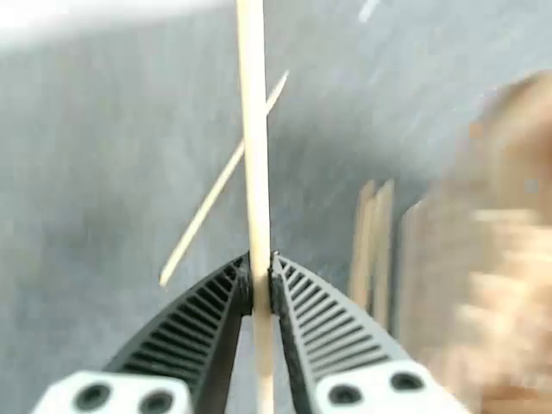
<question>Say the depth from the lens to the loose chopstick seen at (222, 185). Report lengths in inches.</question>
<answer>12.6</answer>
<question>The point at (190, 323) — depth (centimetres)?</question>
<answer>9.8</answer>
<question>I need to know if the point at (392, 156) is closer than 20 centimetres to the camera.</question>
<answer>Nope.</answer>
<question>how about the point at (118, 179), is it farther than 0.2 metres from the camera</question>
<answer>Yep.</answer>
